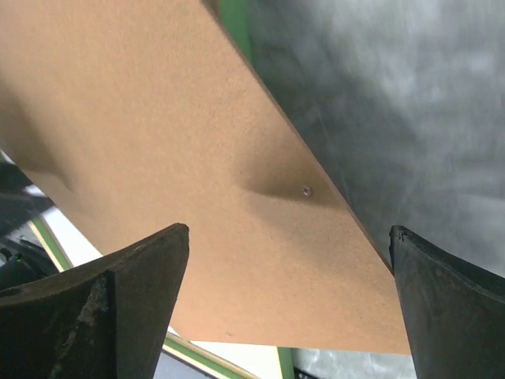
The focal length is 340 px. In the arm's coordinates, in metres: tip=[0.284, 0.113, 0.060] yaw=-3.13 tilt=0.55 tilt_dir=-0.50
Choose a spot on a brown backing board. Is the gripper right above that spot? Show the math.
Brown backing board: pixel (110, 90)
Where the gripper would land: (300, 213)
Offset right in the picture: about -0.113 m
Offset up in the picture: about 0.040 m
Picture right, in the arm's axes = (cos(yaw), sin(yaw)) = (cos(-3.13), sin(-3.13)) = (-1.000, -0.012)
Picture up, in the arm's axes = (-sin(yaw), cos(yaw)) = (0.012, -1.000)
Move = offset right * picture right + offset up * picture up = -0.113 * (-1.000, -0.012) + 0.040 * (0.012, -1.000) = (0.113, -0.039) m
New position = tip + move = (0.284, 0.113) + (0.113, -0.039) = (0.397, 0.074) m
Distance to move = sqrt(0.113^2 + (-0.039)^2) = 0.120 m
Lined up (within 0.02 m)? 0.120 >= 0.02, so no
